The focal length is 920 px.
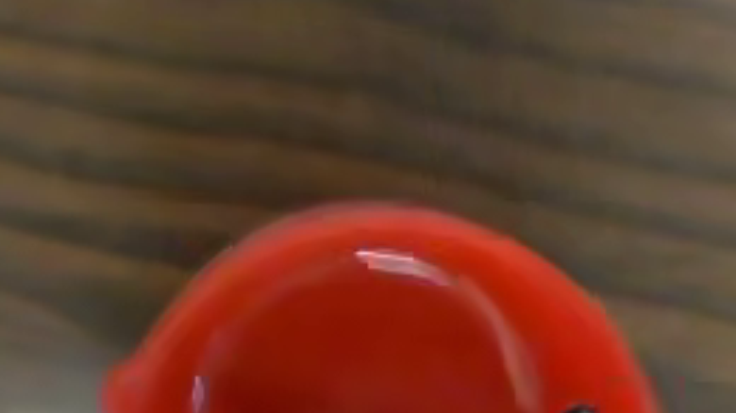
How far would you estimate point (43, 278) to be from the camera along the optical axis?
13.7 cm

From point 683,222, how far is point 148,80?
3.38 inches

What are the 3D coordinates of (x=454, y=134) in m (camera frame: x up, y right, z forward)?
(0.011, 0.013, 0.146)

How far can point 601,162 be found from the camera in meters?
0.149

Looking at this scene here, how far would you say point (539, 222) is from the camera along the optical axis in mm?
148

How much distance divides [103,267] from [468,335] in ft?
0.182

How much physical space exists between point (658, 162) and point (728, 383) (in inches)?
1.41

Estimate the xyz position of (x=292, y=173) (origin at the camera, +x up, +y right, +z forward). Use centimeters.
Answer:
(0.5, -1.2, 14.2)

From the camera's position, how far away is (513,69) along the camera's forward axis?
0.482 ft

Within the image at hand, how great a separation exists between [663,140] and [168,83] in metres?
0.078

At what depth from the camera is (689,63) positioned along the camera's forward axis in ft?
0.494

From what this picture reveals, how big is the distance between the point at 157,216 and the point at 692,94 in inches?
3.36

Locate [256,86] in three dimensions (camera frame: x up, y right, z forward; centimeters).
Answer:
(1.9, -1.8, 14.1)

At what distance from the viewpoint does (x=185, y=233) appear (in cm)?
14.0

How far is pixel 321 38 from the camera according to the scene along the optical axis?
5.62 inches

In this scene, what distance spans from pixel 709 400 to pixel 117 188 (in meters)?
0.097

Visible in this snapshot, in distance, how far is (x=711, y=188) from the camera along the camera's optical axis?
0.496 ft

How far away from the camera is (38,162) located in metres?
0.137
